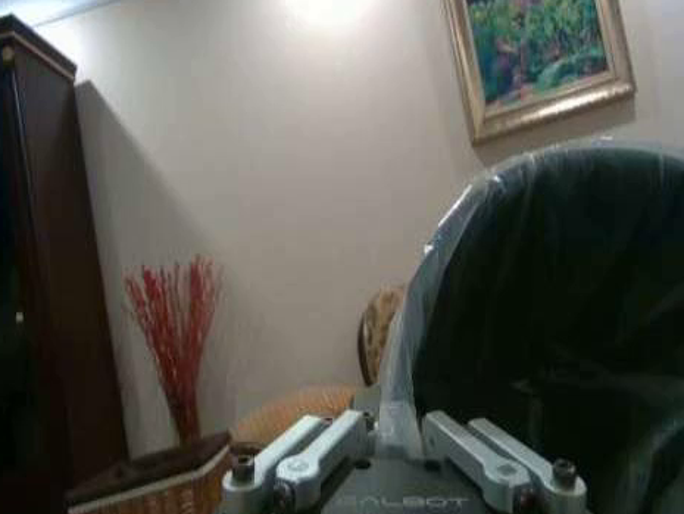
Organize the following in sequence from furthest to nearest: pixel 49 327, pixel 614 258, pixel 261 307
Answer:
pixel 261 307 > pixel 49 327 > pixel 614 258

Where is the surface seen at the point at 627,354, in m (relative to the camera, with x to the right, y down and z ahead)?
(0.174, 0.044, 0.284)

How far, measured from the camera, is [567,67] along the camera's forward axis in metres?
2.24

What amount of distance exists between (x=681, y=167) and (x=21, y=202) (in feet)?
7.22

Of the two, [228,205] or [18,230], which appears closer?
[18,230]

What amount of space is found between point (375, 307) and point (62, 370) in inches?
48.82

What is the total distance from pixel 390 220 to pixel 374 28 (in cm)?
70.4

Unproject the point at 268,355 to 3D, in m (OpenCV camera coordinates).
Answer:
(-0.340, 0.342, 2.248)

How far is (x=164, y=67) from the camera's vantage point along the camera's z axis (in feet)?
7.73

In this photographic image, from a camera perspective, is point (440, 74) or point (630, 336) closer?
point (630, 336)

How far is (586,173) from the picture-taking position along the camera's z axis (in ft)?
0.83

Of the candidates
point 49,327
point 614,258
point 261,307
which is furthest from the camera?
point 261,307

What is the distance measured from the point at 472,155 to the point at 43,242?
1852 mm

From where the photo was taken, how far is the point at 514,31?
7.377ft

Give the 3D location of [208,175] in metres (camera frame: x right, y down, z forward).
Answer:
(-0.639, -0.292, 2.314)

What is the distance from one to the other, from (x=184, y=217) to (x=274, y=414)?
2.976ft

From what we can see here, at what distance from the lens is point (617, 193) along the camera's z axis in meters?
0.26

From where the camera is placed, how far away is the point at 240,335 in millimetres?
2262

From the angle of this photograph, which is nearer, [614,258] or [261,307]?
[614,258]

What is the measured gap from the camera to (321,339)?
223.7 cm

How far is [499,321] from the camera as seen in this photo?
0.28 m

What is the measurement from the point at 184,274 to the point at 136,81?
755mm

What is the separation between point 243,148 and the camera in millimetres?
2311
